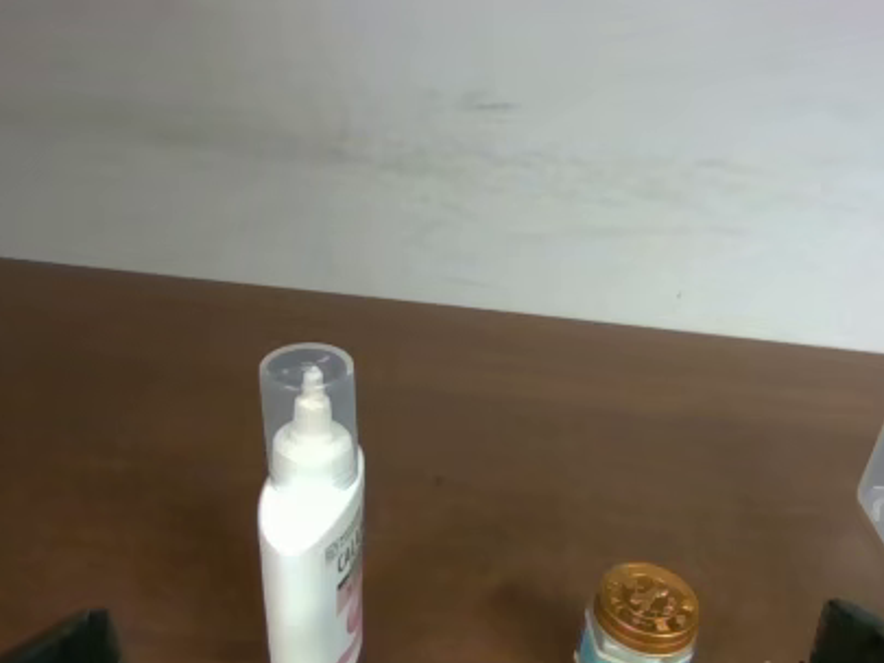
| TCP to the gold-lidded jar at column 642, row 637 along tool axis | 12.3 cm. |
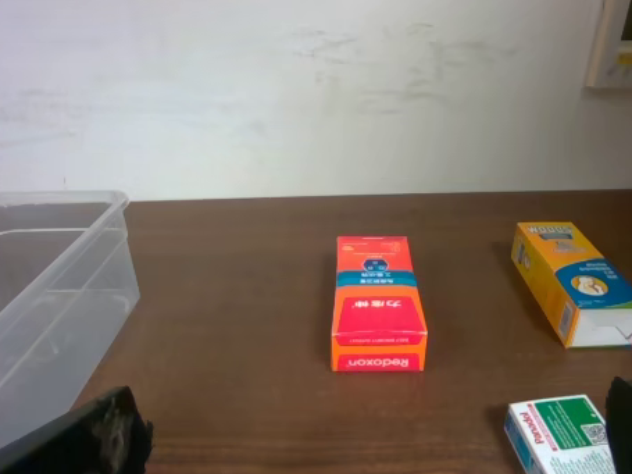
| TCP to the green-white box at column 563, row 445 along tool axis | 11.3 cm. |
